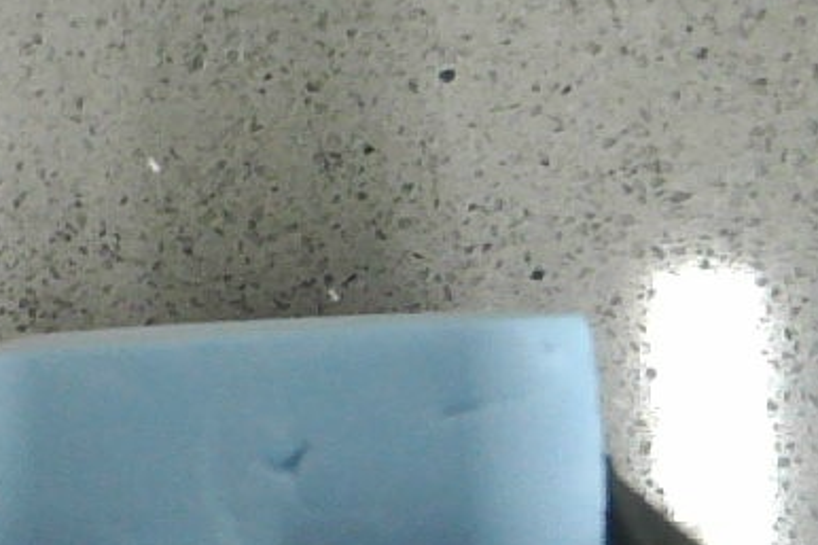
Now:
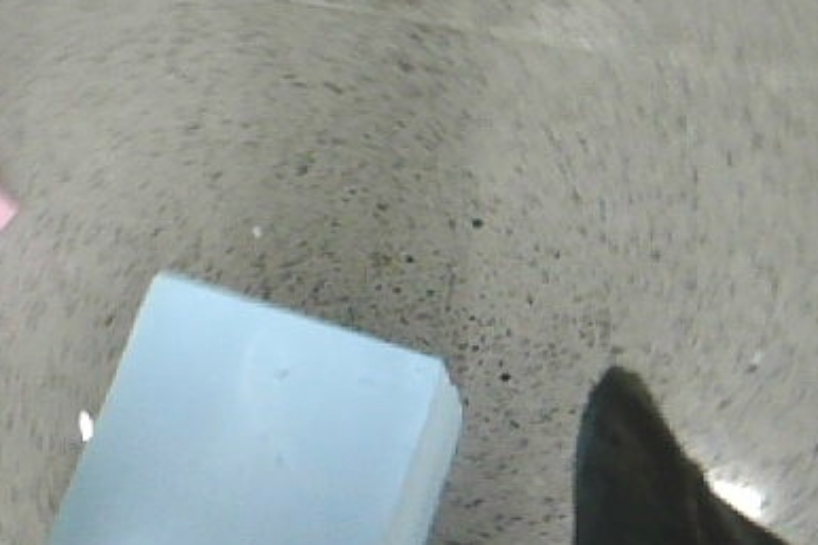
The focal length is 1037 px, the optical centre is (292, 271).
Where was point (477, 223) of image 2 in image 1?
[447, 75]
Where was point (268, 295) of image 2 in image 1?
[189, 251]
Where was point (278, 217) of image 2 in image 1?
[178, 137]
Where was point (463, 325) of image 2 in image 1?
[462, 220]
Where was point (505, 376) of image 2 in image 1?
[537, 273]
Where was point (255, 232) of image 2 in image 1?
[152, 165]
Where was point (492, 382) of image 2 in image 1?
[522, 287]
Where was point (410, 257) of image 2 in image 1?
[368, 146]
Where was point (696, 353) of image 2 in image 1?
[790, 175]
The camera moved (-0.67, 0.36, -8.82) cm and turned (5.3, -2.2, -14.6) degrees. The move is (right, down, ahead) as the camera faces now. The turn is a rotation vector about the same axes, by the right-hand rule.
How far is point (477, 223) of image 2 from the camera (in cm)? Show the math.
In image 1: (447, 75)
Lens distortion: small
Without the rotation = (447, 75) rotated by (-5.3, 2.2, 14.6) degrees = (518, 221)
Parallax in x = 518 - 477 = 41 px
Pixels from centre = 518 - 292 = 226 px
Depth = (focal length * move right - pixels from centre * move ahead) / parallax = (1037 * (-0.67) - 226 * (-8.82)) / 41 = (-694.79 - (-1993.32)) / 41 = 1298.53 / 41 = 31.7 cm
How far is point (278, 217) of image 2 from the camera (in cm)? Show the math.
In image 1: (178, 137)
Lens distortion: small
Without the rotation = (178, 137) rotated by (-5.3, 2.2, 14.6) degrees = (243, 214)
Parallax in x = 243 - 278 = -35 px
Pixels from centre = 243 - 292 = -49 px
Depth = (focal length * move right - pixels from centre * move ahead) / parallax = (1037 * (-0.67) - (-49) * (-8.82)) / (-35) = (-694.79 - 432.18) / (-35) = -1126.97 / (-35) = 32.2 cm
